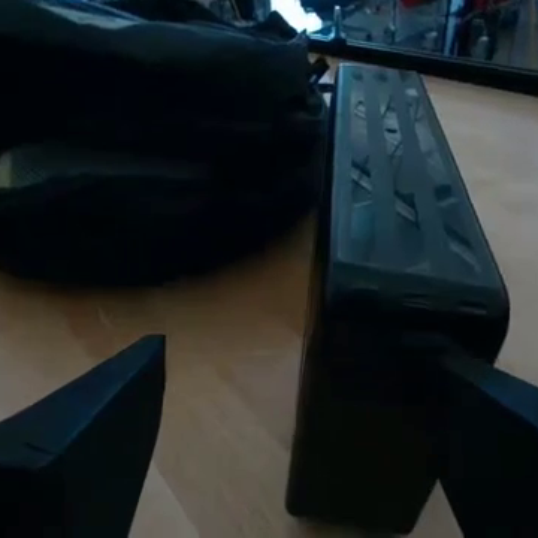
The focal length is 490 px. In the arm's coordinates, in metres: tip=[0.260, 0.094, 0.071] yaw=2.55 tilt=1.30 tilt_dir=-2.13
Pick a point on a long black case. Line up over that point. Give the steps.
Long black case: at (392, 269)
Spot straight below the gripper: (296, 436)
Gap right in the image ≈ 0.023 m
Gap up in the image ≈ 0.003 m
Image right, in the arm's axes = (cos(yaw), sin(yaw)) = (cos(2.55), sin(2.55)) = (-0.830, 0.558)
Image up, in the arm's axes = (-sin(yaw), cos(yaw)) = (-0.558, -0.830)
Move = gap right × image right + gap up × image up = 0.023 × (-0.830, 0.558) + 0.003 × (-0.558, -0.830) = (-0.021, 0.010) m
New position = tip + move = (0.260, 0.094) + (-0.021, 0.010) = (0.239, 0.104) m
Length of the move = √((-0.021)² + 0.010²) = 0.023 m
Lined up to begin with (within 0.02 m)? 0.023 ≥ 0.02, so no
